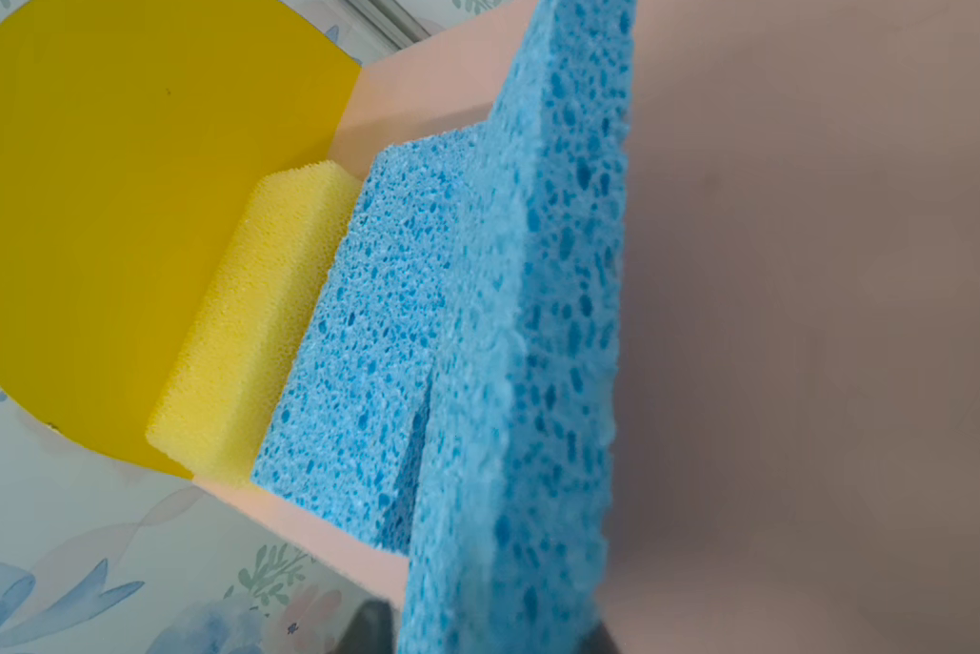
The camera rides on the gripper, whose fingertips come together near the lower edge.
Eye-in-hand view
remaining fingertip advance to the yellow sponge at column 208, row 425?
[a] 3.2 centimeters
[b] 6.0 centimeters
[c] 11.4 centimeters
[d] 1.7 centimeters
c
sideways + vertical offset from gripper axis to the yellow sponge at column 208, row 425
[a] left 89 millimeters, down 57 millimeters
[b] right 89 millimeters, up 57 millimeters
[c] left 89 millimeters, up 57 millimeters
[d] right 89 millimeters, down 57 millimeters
a
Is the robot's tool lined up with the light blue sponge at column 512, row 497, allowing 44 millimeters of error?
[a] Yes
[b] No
a
